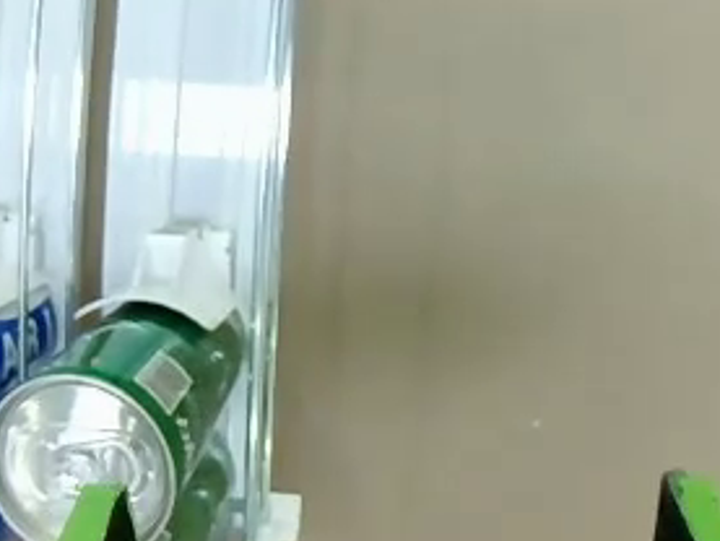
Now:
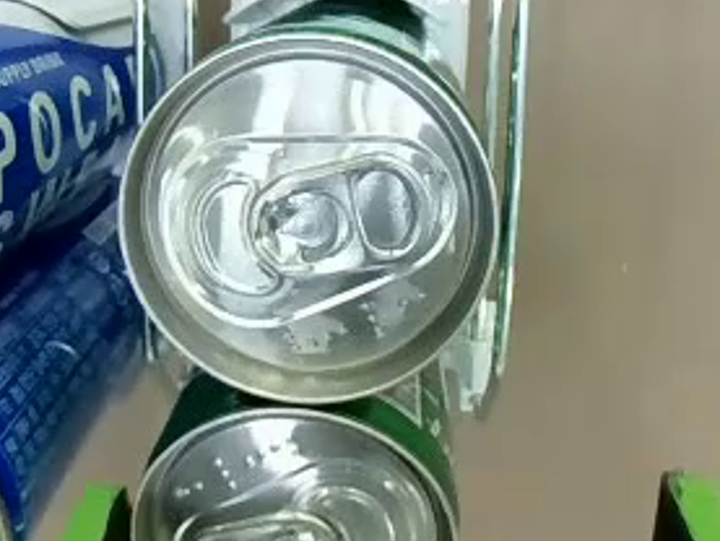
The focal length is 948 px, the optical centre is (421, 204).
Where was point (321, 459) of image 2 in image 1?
out of view
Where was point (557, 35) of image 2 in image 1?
[333, 306]
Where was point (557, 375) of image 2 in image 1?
out of view
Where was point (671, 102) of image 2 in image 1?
[420, 356]
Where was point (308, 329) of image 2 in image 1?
hidden
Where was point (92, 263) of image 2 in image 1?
out of view
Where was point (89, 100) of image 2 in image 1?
out of view
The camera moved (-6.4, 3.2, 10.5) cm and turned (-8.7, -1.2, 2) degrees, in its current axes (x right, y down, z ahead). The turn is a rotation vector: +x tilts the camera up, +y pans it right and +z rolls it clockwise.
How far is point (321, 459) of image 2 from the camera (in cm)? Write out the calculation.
In image 1: out of view, so can't triangulate
Estimated depth ≈ 13.5 cm
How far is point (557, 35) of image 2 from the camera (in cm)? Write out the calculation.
In image 1: (333, 306)
Lens distortion: small
Without the rotation = (333, 306) rotated by (8.7, 1.2, -2) degrees = (354, 164)
Parallax in x = 354 - 557 = -203 px
Pixels from centre = 354 - 421 = -67 px
Depth = (focal length × move right - pixels from centre × move ahead) / parallax = (948 × (-6.4) - (-67) × 10.5) / (-203) = (-6067.2 - (-703.5)) / (-203) = -5363.7 / (-203) = 26.4 cm
